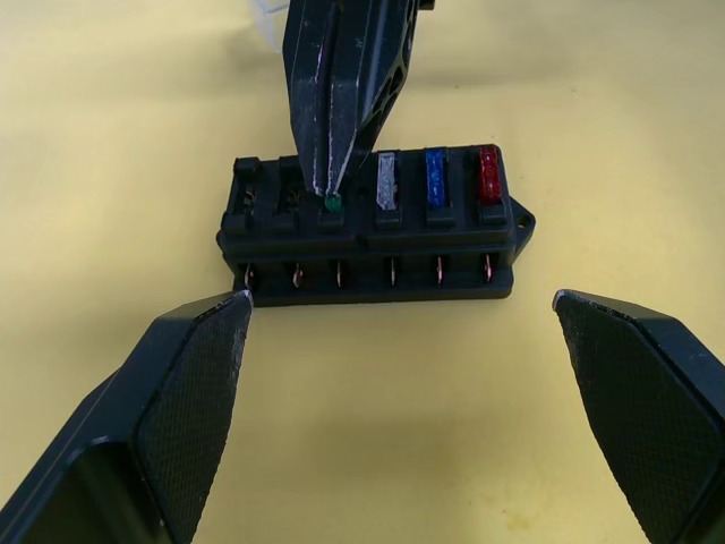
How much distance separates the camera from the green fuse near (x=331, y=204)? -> About 13.4cm from the camera.
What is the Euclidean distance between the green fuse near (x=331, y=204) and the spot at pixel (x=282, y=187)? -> 2.2cm or so.
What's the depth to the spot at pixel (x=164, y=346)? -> I'd say 6.9cm.
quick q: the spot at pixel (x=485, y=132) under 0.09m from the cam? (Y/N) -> N.
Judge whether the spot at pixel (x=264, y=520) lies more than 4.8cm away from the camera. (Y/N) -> Y.
